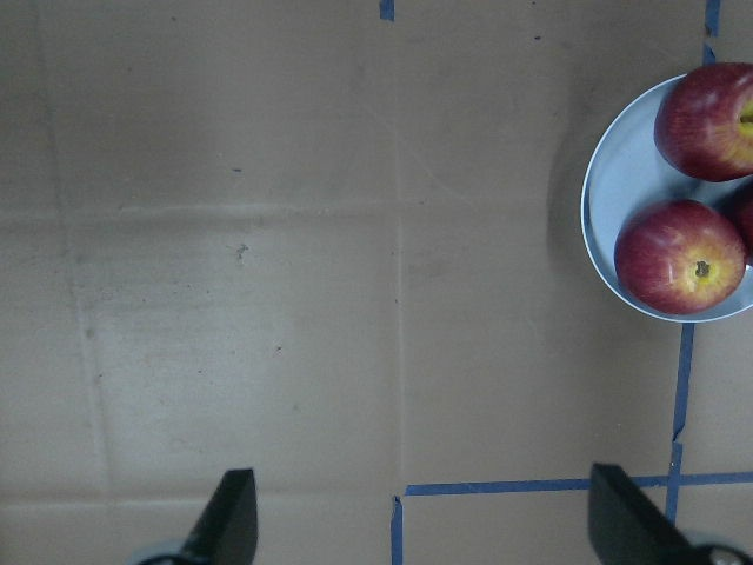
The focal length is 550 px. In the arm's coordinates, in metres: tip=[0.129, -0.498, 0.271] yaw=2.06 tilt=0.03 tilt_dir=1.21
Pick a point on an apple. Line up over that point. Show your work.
Apple: at (704, 118)
Going straight down, the gripper lands at: (389, 312)
Offset right in the image: about 0.199 m
Offset up in the image: about 0.133 m
Image right, in the arm's axes = (cos(yaw), sin(yaw)) = (cos(2.06), sin(2.06)) = (-0.470, 0.883)
Image up, in the arm's axes = (-sin(yaw), cos(yaw)) = (-0.883, -0.470)
Move = offset right * image right + offset up * image up = 0.199 * (-0.470, 0.883) + 0.133 * (-0.883, -0.470) = (-0.211, 0.113) m
New position = tip + move = (0.129, -0.498) + (-0.211, 0.113) = (-0.082, -0.385) m
Length of the move = sqrt((-0.211)^2 + 0.113^2) = 0.239 m
Lined up to begin with (within 0.02 m)? 0.239 >= 0.02, so no
